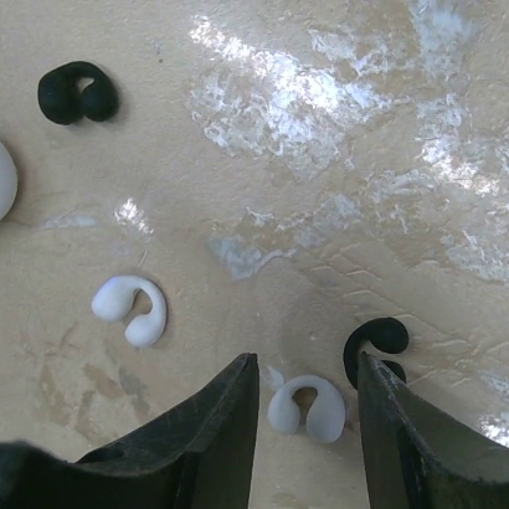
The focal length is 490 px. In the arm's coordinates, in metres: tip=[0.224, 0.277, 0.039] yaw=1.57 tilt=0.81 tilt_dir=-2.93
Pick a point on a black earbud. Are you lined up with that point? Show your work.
Black earbud: pixel (66, 104)
Going straight down, the gripper lands at: (324, 348)
Error right in the image: about -0.090 m
Error up in the image: about 0.088 m
Image right, in the arm's axes = (cos(yaw), sin(yaw)) = (cos(1.57), sin(1.57)) = (0.001, 1.000)
Image up, in the arm's axes = (-sin(yaw), cos(yaw)) = (-1.000, 0.001)
Move = error right * image right + error up * image up = -0.090 * (0.001, 1.000) + 0.088 * (-1.000, 0.001) = (-0.088, -0.090) m
Target = tip + move = (0.224, 0.277) + (-0.088, -0.090) = (0.136, 0.187) m
Distance to move = sqrt((-0.088)^2 + (-0.090)^2) = 0.126 m
Lined up (within 0.02 m)? 0.126 >= 0.02, so no
